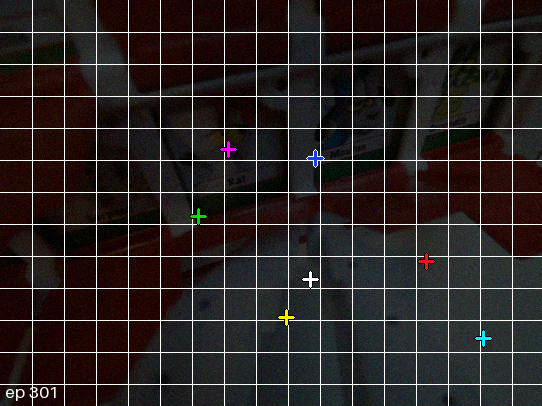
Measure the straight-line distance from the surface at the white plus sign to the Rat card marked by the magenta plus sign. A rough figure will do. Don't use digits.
five centimetres
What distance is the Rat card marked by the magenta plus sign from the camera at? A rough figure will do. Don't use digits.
seven centimetres
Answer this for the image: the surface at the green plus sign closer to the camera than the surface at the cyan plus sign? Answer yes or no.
yes
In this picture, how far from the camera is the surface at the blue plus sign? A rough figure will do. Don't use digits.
eight centimetres
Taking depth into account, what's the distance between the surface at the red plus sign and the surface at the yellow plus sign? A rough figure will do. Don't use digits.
five centimetres
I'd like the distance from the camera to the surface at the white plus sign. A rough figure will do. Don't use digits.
ten centimetres
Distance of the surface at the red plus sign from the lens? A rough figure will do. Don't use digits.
ten centimetres
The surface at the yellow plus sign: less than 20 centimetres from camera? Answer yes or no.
yes
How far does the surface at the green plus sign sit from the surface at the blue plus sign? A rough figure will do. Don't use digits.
three centimetres
